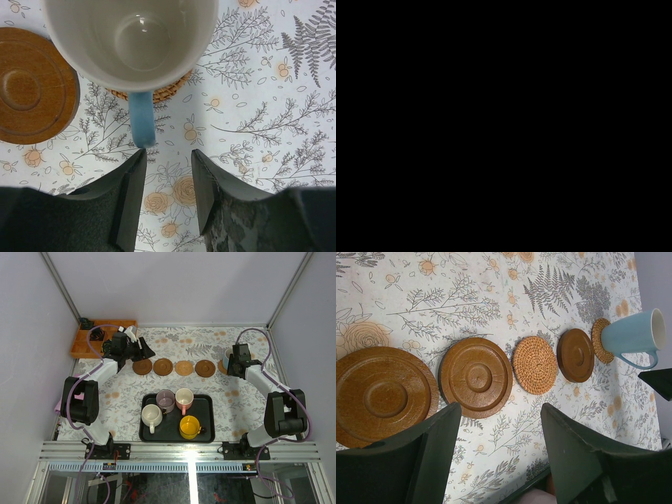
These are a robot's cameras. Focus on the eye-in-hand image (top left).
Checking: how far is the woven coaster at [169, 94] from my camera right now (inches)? 8.1 in
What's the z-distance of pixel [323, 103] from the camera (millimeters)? 222 mm
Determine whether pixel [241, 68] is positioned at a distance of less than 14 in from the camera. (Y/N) Y
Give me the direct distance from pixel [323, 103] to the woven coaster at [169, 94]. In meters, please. 0.170 m
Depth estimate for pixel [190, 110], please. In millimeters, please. 216 mm
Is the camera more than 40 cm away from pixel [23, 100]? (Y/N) N
